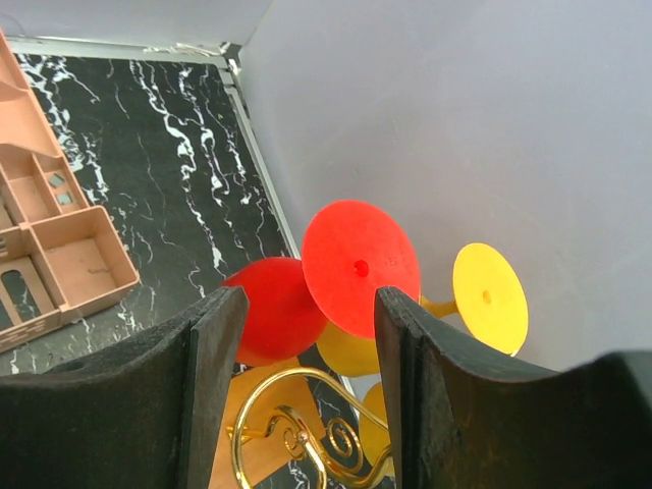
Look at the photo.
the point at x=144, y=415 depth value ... 6.8 cm
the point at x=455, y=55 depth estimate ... 37.9 cm
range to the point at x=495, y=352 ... 8.3 cm
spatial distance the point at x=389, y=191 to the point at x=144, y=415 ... 43.2 cm
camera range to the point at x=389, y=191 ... 47.6 cm
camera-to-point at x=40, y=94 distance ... 46.6 cm
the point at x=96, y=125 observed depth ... 49.1 cm
